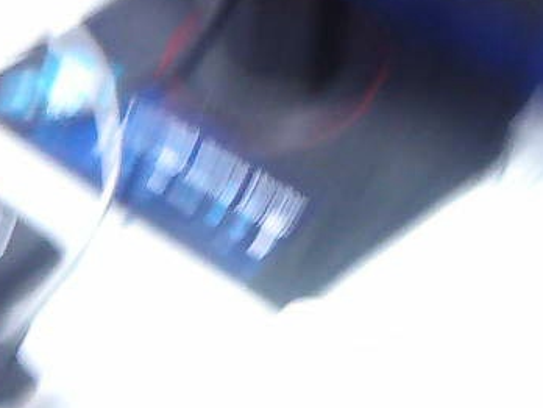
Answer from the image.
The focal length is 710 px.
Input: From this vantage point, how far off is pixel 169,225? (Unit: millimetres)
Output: 327
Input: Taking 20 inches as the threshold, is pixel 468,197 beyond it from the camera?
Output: no
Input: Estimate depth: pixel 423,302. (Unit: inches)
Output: 11.6
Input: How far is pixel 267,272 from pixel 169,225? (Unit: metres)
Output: 0.053
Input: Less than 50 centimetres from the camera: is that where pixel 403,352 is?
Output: yes
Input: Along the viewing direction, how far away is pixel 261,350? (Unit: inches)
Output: 10.5
